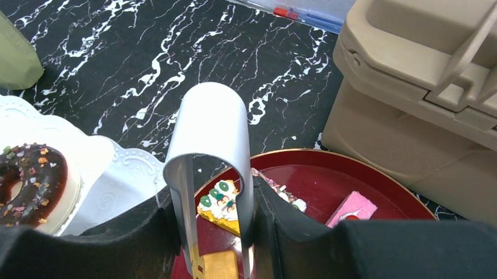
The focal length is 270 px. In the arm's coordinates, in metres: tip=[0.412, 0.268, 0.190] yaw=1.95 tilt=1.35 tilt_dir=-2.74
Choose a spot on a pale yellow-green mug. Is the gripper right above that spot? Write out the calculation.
Pale yellow-green mug: at (2, 58)
Going straight down, the gripper lands at: (235, 230)
Gap right in the image ≈ -0.299 m
Gap up in the image ≈ 0.218 m
Image right, in the arm's axes = (cos(yaw), sin(yaw)) = (cos(1.95), sin(1.95)) = (-0.370, 0.929)
Image up, in the arm's axes = (-sin(yaw), cos(yaw)) = (-0.929, -0.370)
Move = gap right * image right + gap up * image up = -0.299 * (-0.370, 0.929) + 0.218 * (-0.929, -0.370) = (-0.092, -0.358) m
New position = tip + move = (0.412, 0.268) + (-0.092, -0.358) = (0.320, -0.090) m
Length of the move = sqrt((-0.092)^2 + (-0.358)^2) = 0.370 m
Lined up (within 0.02 m)? 0.370 >= 0.02, so no
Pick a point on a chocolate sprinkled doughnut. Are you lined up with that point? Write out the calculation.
Chocolate sprinkled doughnut: at (30, 164)
Going straight down, the gripper lands at: (235, 230)
Gap right in the image ≈ -0.117 m
Gap up in the image ≈ 0.017 m
Image right, in the arm's axes = (cos(yaw), sin(yaw)) = (cos(1.95), sin(1.95)) = (-0.370, 0.929)
Image up, in the arm's axes = (-sin(yaw), cos(yaw)) = (-0.929, -0.370)
Move = gap right * image right + gap up * image up = -0.117 * (-0.370, 0.929) + 0.017 * (-0.929, -0.370) = (0.027, -0.115) m
New position = tip + move = (0.412, 0.268) + (0.027, -0.115) = (0.439, 0.153) m
Length of the move = sqrt(0.027^2 + (-0.115)^2) = 0.118 m
Lined up (within 0.02 m)? 0.118 >= 0.02, so no
